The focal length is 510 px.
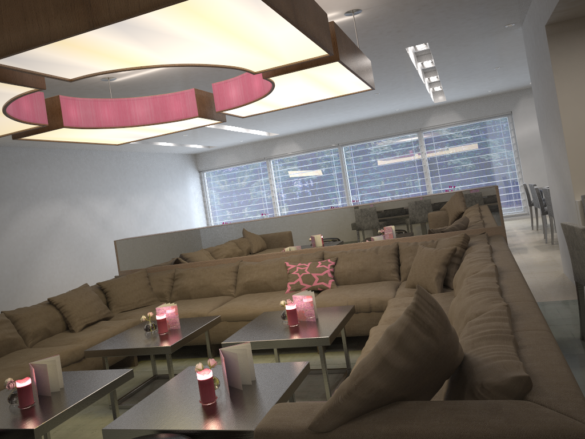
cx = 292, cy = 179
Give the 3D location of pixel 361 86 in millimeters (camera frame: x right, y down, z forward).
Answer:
(511, -689, 3718)

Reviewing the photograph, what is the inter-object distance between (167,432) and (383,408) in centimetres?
98

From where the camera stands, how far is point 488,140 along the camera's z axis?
33.3 feet

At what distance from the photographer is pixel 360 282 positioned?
4061 mm

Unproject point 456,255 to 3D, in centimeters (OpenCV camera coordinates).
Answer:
(114, 53, 352)

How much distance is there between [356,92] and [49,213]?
19.2 feet

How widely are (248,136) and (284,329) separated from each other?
25.4 ft

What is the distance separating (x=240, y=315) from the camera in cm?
388

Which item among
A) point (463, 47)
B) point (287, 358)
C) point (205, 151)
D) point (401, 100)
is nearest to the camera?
point (287, 358)

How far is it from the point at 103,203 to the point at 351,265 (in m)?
6.18

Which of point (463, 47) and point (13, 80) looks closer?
point (13, 80)

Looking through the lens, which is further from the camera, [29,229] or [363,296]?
[29,229]

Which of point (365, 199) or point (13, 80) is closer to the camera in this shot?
point (13, 80)

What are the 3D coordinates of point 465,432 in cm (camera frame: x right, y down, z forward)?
(39, 57, 114)

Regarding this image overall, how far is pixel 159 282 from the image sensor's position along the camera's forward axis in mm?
4755

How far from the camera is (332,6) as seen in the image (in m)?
3.67

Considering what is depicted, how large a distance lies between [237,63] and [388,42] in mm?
2693

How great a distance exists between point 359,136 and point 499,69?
13.1ft

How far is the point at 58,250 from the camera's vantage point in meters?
7.83

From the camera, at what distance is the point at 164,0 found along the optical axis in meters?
1.69

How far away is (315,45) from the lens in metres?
2.48

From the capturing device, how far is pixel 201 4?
1.76m

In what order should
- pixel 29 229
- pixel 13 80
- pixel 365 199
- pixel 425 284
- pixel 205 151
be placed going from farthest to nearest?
pixel 205 151, pixel 365 199, pixel 29 229, pixel 425 284, pixel 13 80
